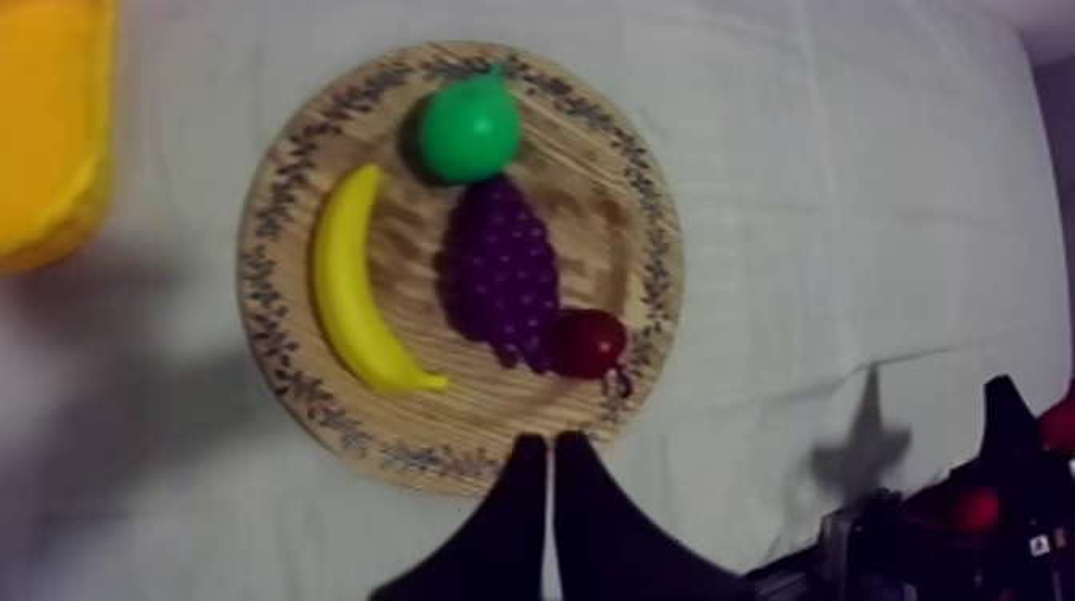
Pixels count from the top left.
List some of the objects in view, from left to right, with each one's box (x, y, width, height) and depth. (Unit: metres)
- yellow plastic container: [0, 0, 117, 272], 0.320 m
- round wooden plate: [238, 43, 445, 453], 0.470 m
- yellow banana: [312, 165, 136, 227], 0.367 m
- green toy fruit: [419, 66, 103, 118], 0.374 m
- purple grape bunch: [440, 176, 120, 198], 0.387 m
- red toy fruit: [547, 310, 83, 86], 0.416 m

